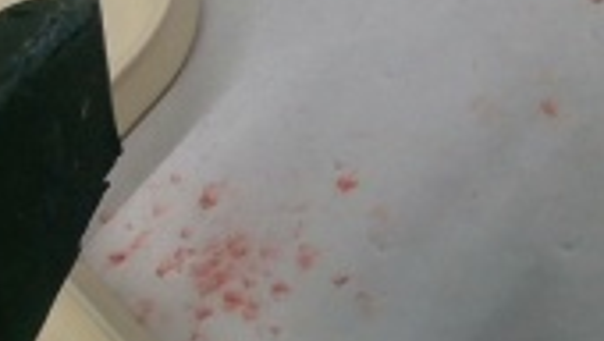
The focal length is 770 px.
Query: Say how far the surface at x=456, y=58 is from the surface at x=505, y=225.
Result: 1.6 inches
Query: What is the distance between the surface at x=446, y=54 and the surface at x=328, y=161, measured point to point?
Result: 1.4 inches
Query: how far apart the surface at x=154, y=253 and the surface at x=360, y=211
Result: 1.9 inches
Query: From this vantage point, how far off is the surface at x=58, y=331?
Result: 7.0 inches
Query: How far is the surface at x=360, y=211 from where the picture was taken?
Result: 6.5 inches
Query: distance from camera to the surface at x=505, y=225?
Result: 6.0 inches
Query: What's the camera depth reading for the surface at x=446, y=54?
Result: 6.8 inches
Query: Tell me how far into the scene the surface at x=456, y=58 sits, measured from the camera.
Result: 6.8 inches
